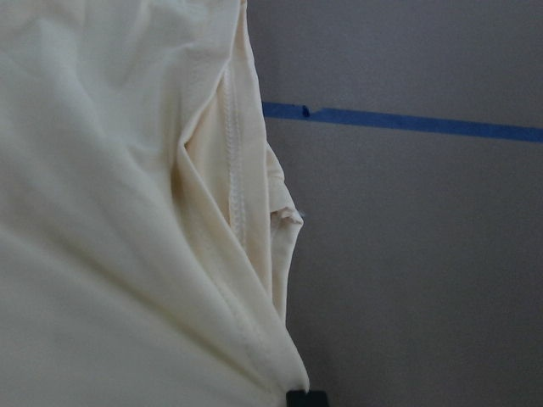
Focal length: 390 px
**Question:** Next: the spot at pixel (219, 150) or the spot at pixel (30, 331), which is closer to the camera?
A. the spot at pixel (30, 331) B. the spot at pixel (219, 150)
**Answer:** A.

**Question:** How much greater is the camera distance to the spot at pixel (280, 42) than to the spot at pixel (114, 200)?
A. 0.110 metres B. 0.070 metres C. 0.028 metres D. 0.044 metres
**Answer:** B.

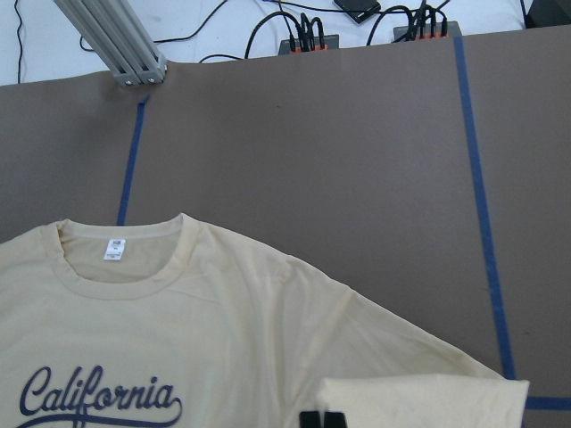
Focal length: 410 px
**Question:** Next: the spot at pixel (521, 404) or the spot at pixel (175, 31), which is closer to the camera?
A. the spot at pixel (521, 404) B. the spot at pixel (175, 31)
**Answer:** A.

